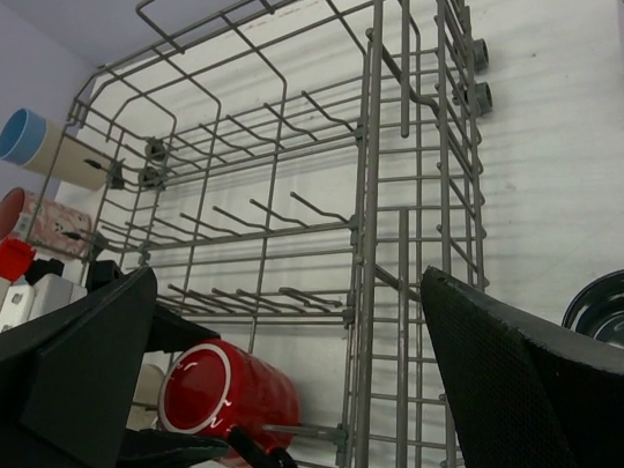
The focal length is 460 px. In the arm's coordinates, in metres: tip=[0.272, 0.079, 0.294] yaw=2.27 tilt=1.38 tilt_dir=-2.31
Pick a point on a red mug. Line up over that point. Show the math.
Red mug: at (220, 392)
Where the gripper would land: (486, 365)
Gap right in the picture ≈ -0.162 m
Gap up in the picture ≈ -0.020 m
Picture right, in the arm's axes = (cos(yaw), sin(yaw)) = (cos(2.27), sin(2.27)) = (-0.644, 0.765)
Picture up, in the arm's axes = (-sin(yaw), cos(yaw)) = (-0.765, -0.644)
Move = gap right * picture right + gap up * picture up = -0.162 * (-0.644, 0.765) + (-0.020) * (-0.765, -0.644) = (0.120, -0.111) m
New position = tip + move = (0.272, 0.079) + (0.120, -0.111) = (0.392, -0.032) m
Length of the move = sqrt(0.120^2 + (-0.111)^2) = 0.163 m
Lined up before the move (within 0.02 m)? 0.163 >= 0.02, so no
